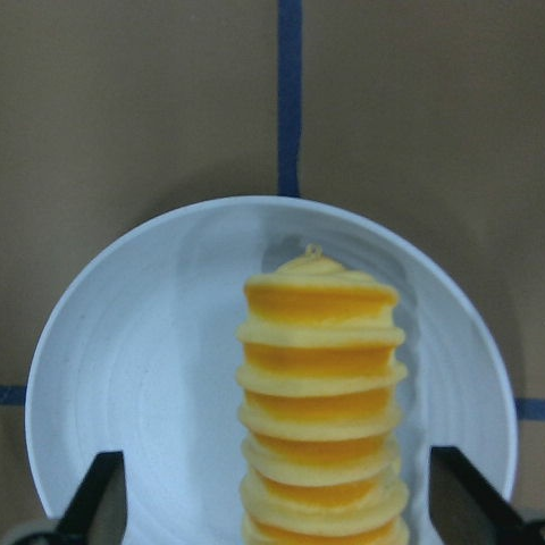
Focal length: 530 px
Compute the distance along the gripper's forward axis from the finger tips to the plate at (x=137, y=357). I need it in cm.

Around 8.3 centimetres forward.

Whether the plate at (x=137, y=357) is to the gripper's right. (yes/no)

no

Up-down offset from the TCP line to the plate at (x=137, y=357), per the wrist camera (cm)?

Looks like 1.0 centimetres up.

